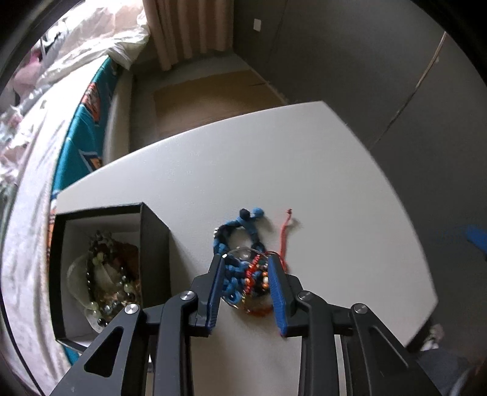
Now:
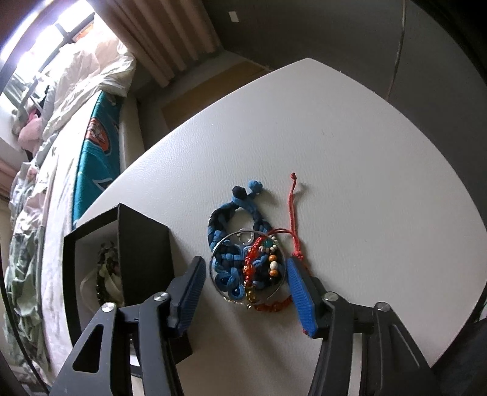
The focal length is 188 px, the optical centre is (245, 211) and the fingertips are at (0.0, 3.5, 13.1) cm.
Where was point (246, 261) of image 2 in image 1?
[248, 275]
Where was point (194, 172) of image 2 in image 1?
[200, 182]
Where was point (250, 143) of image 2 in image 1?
[256, 171]
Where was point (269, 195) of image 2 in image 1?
[267, 222]
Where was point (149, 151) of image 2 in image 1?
[152, 144]
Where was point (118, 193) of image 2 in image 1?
[117, 179]
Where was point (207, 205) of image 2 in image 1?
[210, 217]
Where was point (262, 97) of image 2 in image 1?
[272, 129]
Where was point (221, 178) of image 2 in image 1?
[225, 195]
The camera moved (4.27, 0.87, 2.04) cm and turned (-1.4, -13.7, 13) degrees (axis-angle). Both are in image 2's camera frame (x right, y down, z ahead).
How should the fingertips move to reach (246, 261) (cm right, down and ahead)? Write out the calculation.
Match in image 1: (248, 275)
Lens distortion: small
Without the rotation = (248, 275) rotated by (1.4, 13.7, -13) degrees = (308, 265)
Shift in x = 308 − 246 = 62 px
Pixels from centre = 308 − 245 = 63 px
Depth = (focal length × move right − pixels from centre × move ahead) ÷ shift = (188 × 4.27 − 63 × 2.04) ÷ 62 = (802.76 − 128.52) ÷ 62 = 674.24 ÷ 62 = 10.9 cm
Right of the camera = (x − centre x) × depth ÷ focal length = (246 − 245) × 10.9 ÷ 188 = 0.1 cm
Down from the camera = (y − centre y) × depth ÷ focal length = (261 − 211) × 10.9 ÷ 188 = 2.9 cm
Offset = (right, down, depth) − fingertips = (0.1, 2.9, 10.9) − (0.0, 3.5, 13.1) = (0.1, -0.6, -2.2) cm
If I closed now, would that point be between the fingertips? maybe
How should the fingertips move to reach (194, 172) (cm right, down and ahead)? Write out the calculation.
Match in image 1: (200, 182)
Lens distortion: small
Without the rotation = (200, 182) rotated by (1.4, 13.7, -13) degrees = (240, 184)
Shift in x = 240 − 194 = 46 px
Pixels from centre = 240 − 245 = -5 px
Depth = (focal length × move right − pixels from centre × move ahead) ÷ shift = (188 × 4.27 − (-5) × 2.04) ÷ 46 = (802.76 − (-10.2)) ÷ 46 = 812.96 ÷ 46 = 17.7 cm
Right of the camera ≈ -5.0 cm
Down from the camera ≈ -3.9 cm
Offset = (right, down, depth) − fingertips = (-5.0, -3.9, 17.7) − (0.0, 3.5, 13.1) = (-5.0, -7.4, 4.6) cm
If I closed now, would that point be between the fingertips? no
